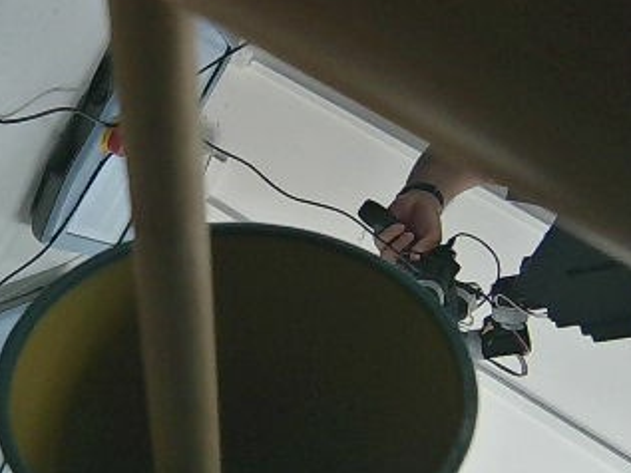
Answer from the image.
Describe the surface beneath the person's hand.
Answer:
It is a plain, white, smooth-looking surface.
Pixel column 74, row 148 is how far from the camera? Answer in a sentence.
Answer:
From the viewpoint of this photo, pixel column 74, row 148 is 87.1 cm away.
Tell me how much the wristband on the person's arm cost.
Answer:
Can't tell from the photo.
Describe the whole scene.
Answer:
A large round container with a dark rim and a yellowish inside fills the lower left, with a blurry tan bar in front of it and another broad tan shape across the top right. Behind them, a person's hand holds a small dark object near black mechanical parts and wires. A red and yellow item and several black cables are at the left, against a mostly white background.
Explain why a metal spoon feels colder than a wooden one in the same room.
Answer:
Metal conducts heat away from your hand faster than wood does, so it feels colder even at the same temperature.
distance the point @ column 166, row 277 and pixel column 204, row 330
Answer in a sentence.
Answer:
The estimated distance from pixel column 204, row 330 to the point @ column 166, row 277 is 1.1 cm.
